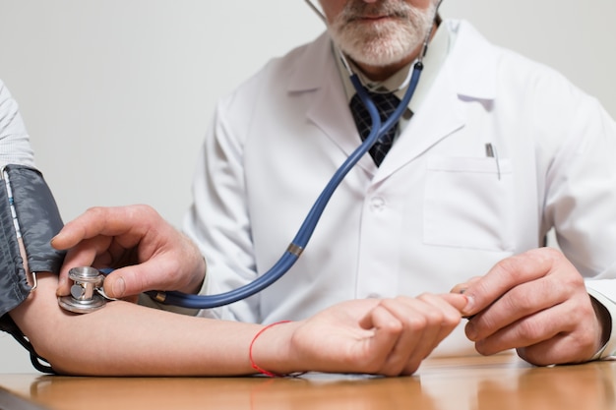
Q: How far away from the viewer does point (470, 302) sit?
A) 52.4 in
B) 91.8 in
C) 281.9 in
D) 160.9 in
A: A) 52.4 in
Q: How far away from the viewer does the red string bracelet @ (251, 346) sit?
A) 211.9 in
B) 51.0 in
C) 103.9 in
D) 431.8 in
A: B) 51.0 in
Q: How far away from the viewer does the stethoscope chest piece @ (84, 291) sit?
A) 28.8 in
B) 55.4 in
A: B) 55.4 in
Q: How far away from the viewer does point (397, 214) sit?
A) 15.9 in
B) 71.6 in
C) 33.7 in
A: B) 71.6 in
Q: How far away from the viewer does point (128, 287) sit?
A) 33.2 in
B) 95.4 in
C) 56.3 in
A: C) 56.3 in
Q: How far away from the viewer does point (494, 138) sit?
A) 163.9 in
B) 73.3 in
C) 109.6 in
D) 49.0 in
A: B) 73.3 in
